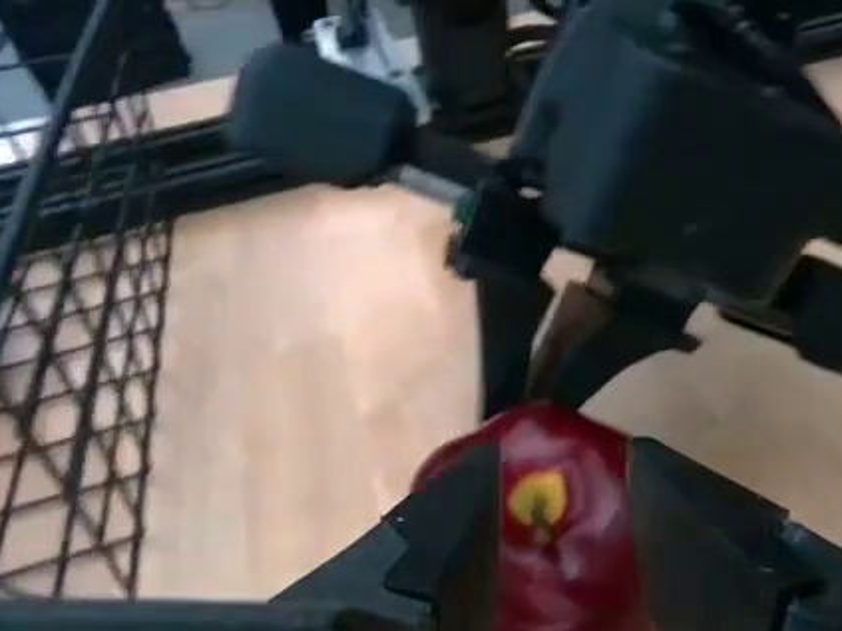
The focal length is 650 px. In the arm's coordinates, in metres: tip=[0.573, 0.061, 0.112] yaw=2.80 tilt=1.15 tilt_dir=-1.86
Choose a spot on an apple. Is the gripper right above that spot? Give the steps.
Apple: at (554, 528)
Where the gripper would land: (573, 516)
Error right in the image: about -0.003 m
Error up in the image: about -0.001 m
Image right, in the arm's axes = (cos(yaw), sin(yaw)) = (cos(2.80), sin(2.80)) = (-0.942, 0.335)
Image up, in the arm's axes = (-sin(yaw), cos(yaw)) = (-0.335, -0.942)
Move = error right * image right + error up * image up = -0.003 * (-0.942, 0.335) + (-0.001) * (-0.335, -0.942) = (0.003, 0.000) m
Goal = tip + move = (0.573, 0.061) + (0.003, 0.000) = (0.576, 0.061) m
Distance to move = sqrt(0.003^2 + 0.000^2) = 0.003 m
Lined up (within 0.02 m)? 0.003 < 0.02, so yes
